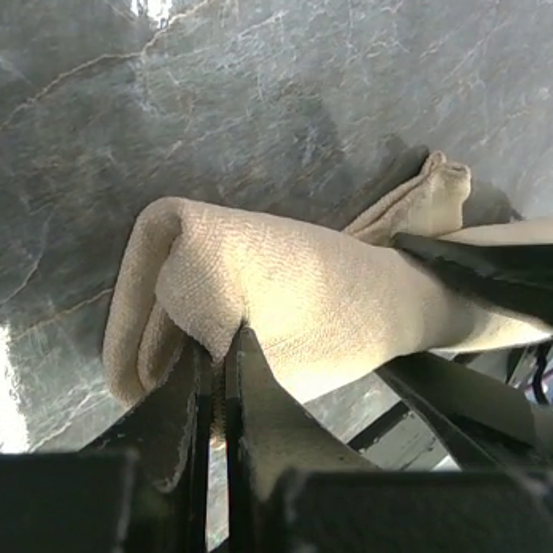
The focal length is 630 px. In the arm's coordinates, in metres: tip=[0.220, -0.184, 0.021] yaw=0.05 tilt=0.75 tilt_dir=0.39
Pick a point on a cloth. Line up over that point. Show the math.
Cloth: at (337, 304)
Where the gripper would land: (177, 305)
Offset right in the image ≈ 0.035 m
Offset up in the image ≈ -0.005 m
Image right, in the arm's axes = (cos(yaw), sin(yaw)) = (cos(0.05), sin(0.05)) = (0.999, 0.050)
Image up, in the arm's axes = (-sin(yaw), cos(yaw)) = (-0.050, 0.999)
Move = offset right × image right + offset up × image up = 0.035 × (0.999, 0.050) + (-0.005) × (-0.050, 0.999) = (0.035, -0.003) m
Target = tip + move = (0.220, -0.184) + (0.035, -0.003) = (0.255, -0.187) m
Length of the move = √(0.035² + (-0.003)²) = 0.035 m
Lined up before moving (within 0.02 m)? 0.035 ≥ 0.02, so no
